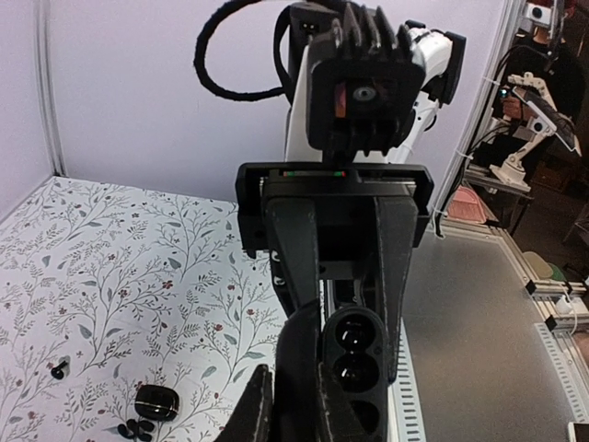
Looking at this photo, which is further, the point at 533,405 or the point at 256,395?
the point at 533,405

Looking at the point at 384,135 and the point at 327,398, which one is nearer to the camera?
the point at 327,398

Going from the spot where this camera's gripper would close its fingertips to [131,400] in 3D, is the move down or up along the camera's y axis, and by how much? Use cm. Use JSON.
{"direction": "down", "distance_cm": 17.4}

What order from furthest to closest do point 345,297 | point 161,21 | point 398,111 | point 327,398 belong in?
point 161,21 → point 345,297 → point 398,111 → point 327,398

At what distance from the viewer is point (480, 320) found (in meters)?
0.500

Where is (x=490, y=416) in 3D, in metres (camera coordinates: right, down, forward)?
(0.299, 0.300, 0.339)

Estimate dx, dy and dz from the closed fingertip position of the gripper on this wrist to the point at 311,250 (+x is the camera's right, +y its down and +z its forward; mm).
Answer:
(8, -38, 32)

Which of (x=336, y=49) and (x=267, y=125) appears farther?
(x=267, y=125)

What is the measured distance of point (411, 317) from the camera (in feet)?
1.613

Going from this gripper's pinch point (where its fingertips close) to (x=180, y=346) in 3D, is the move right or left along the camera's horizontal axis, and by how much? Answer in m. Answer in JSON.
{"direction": "left", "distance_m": 0.152}

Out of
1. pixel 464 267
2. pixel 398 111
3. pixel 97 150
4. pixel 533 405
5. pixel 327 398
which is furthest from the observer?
pixel 97 150

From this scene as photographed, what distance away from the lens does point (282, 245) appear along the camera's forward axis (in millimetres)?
127

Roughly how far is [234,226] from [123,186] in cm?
30.5

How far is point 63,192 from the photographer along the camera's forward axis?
0.611m

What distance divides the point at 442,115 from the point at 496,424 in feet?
1.956

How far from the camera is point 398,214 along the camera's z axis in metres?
0.133

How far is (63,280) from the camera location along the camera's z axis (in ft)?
1.391

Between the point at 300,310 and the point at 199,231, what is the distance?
519 mm

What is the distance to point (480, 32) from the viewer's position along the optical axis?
49.2cm

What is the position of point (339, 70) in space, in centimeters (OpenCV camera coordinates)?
(1.4, -4.2, 8.3)

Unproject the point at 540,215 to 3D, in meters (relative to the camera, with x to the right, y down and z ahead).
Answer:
(2.796, -0.019, 2.766)

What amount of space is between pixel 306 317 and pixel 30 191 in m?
0.825

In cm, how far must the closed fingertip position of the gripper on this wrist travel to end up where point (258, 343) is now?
34.9

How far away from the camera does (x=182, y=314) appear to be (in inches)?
17.03

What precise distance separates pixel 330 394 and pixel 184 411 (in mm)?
337

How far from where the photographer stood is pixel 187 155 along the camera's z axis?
68.9cm

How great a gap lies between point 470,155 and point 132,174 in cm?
81.9
